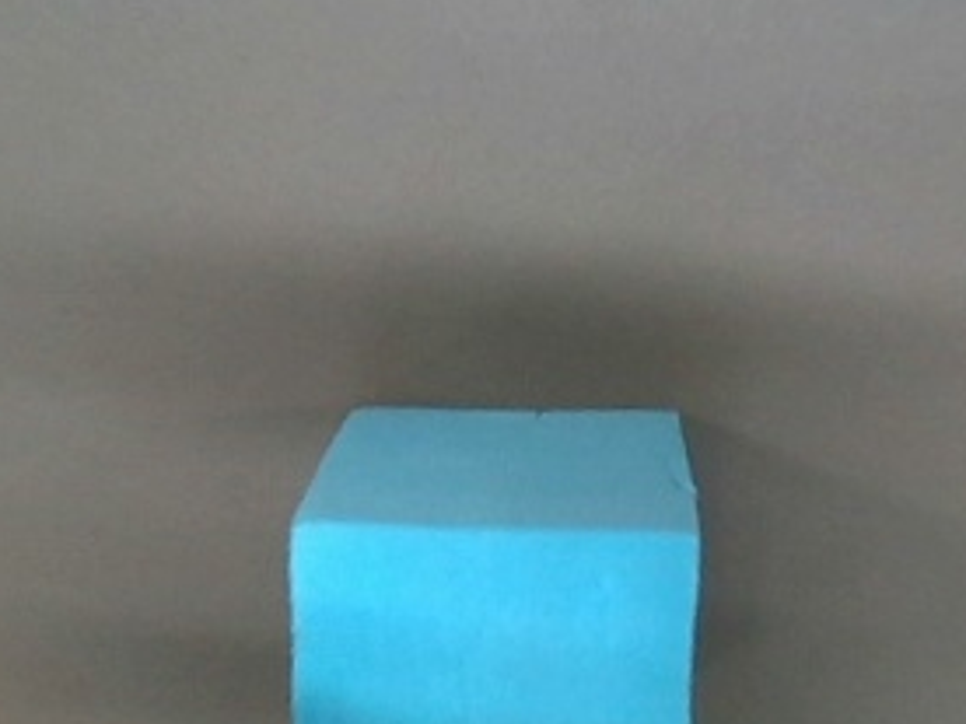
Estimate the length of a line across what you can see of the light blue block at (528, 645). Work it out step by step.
Physical size ~ 6.0 cm
Opposite edges: (295, 645), (691, 645)
Apparent size = 691 - 295 = 396 px
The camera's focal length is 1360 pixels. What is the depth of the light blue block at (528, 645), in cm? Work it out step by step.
Depth = focal length * physical size / apparent size = 1360 * 6.0 / 396 = 20.6 cm
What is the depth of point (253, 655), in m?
0.270
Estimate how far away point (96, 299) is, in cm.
25.5
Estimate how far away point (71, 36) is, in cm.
24.3
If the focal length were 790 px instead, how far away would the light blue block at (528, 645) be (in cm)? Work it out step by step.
Depth = focal length * physical size / apparent size = 790 * 6.0 / 396 = 12.0 cm
